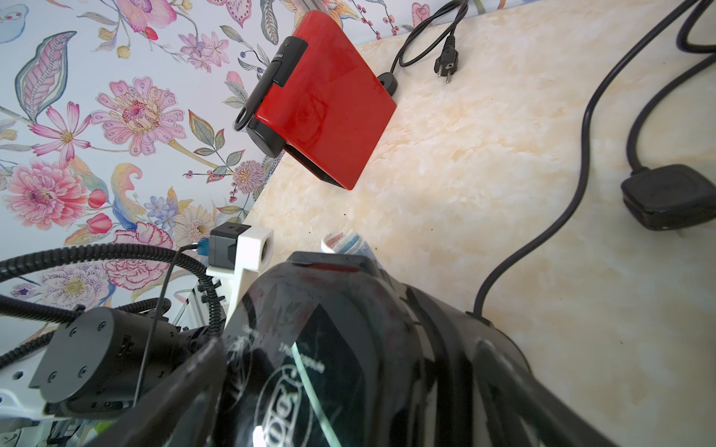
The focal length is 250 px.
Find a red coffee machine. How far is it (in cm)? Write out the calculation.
Location: (319, 107)
Opposite edges: (267, 67), (381, 134)
Size in the image = √((381 − 267)² + (134 − 67)²) = 132 px
Real size ≈ 21.3 cm
Distance = focal length × real size ÷ size in the image = 250 × 21.3 ÷ 132 = 40.3 cm
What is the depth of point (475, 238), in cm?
29.1
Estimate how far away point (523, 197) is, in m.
0.277
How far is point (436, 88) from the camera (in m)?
0.429
